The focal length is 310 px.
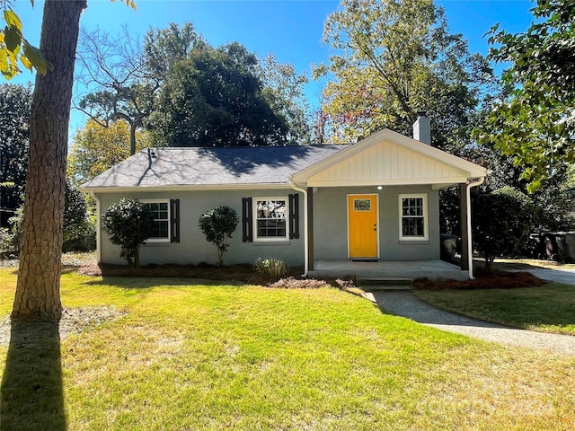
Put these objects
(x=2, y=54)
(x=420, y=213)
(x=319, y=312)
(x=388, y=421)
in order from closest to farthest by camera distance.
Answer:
1. (x=2, y=54)
2. (x=388, y=421)
3. (x=319, y=312)
4. (x=420, y=213)

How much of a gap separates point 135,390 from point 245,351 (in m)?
1.22

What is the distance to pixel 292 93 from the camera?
2578 centimetres

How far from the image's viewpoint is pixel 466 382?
3029 millimetres

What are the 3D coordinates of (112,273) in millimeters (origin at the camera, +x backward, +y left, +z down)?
(-8820, 4921, 1632)

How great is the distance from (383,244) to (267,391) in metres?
7.63

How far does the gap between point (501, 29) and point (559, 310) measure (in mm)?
4995

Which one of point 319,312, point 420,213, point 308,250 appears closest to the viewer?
point 319,312

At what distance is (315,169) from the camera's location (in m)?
7.83

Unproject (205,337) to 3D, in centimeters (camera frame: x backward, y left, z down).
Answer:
(-411, 108, 160)

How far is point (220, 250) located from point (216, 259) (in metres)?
0.57

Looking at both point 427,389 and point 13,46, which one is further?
point 427,389

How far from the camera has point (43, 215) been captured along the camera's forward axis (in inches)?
175

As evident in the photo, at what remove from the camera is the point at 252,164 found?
11.3m

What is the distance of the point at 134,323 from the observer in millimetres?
4586

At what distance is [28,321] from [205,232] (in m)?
5.19

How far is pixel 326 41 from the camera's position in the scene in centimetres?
1952

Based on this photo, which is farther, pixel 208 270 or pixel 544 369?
pixel 208 270

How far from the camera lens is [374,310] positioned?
18.0ft

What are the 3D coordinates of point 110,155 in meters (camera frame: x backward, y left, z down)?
(-27.16, 15.31, -5.18)

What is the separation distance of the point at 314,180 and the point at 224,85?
13.0 m

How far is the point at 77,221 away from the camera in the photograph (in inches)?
493
